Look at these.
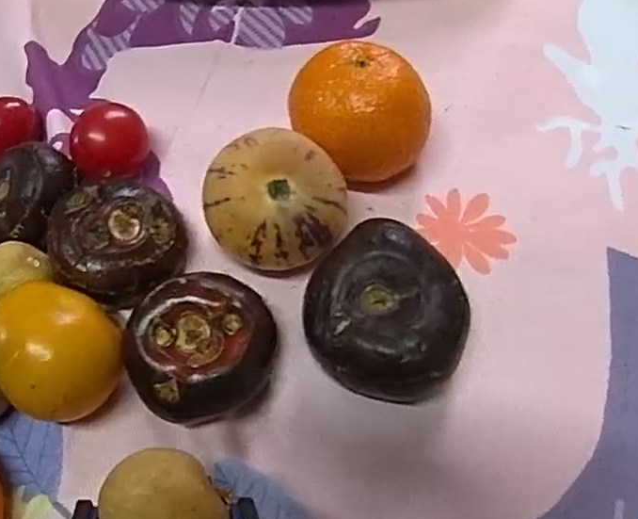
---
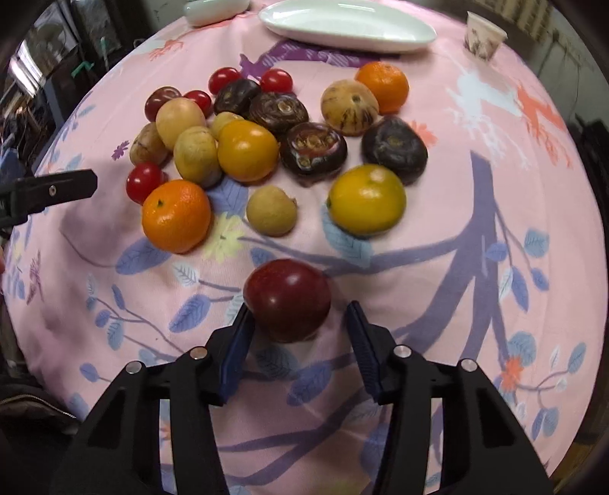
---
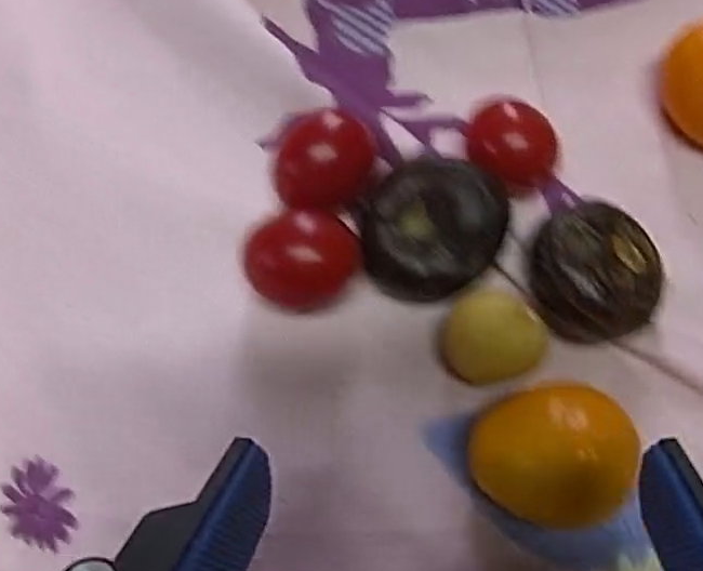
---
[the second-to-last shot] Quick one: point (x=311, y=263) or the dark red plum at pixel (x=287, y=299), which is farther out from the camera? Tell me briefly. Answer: I'd go with point (x=311, y=263).
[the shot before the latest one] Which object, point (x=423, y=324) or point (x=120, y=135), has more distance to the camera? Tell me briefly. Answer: It would be point (x=120, y=135).
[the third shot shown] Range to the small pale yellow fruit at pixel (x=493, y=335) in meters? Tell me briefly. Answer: It's roughly 0.167 m from the lens.
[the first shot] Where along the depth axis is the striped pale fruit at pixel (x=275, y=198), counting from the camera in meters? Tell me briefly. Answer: Roughly 0.161 m from the viewpoint.
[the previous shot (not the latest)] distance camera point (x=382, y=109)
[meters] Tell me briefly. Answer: The depth is 0.157 m.
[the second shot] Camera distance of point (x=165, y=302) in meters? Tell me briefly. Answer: It's 0.125 m away.
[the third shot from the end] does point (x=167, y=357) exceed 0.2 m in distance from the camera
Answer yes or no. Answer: no
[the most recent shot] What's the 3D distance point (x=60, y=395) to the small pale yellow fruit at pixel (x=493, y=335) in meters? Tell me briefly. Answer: It comes to 0.127 m.
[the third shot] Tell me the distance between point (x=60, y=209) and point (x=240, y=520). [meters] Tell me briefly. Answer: 0.142 m or so.
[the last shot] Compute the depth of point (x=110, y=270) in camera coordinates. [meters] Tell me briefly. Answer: Estimated at 0.197 m.
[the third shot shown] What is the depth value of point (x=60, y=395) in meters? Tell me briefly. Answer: Roughly 0.184 m.
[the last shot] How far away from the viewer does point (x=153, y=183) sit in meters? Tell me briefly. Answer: About 0.208 m from the camera.
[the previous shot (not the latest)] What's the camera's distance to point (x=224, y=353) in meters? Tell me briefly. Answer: Around 0.075 m.
